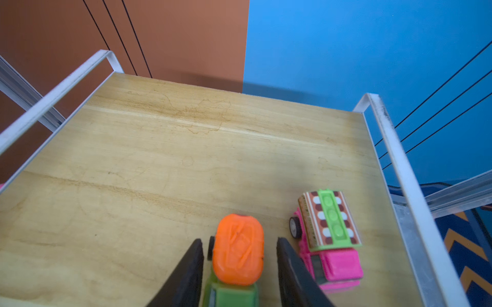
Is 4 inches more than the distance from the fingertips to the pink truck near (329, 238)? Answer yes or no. Yes
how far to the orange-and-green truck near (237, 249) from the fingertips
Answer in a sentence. The separation between the fingertips and the orange-and-green truck near (237, 249) measures 1.5 centimeters.
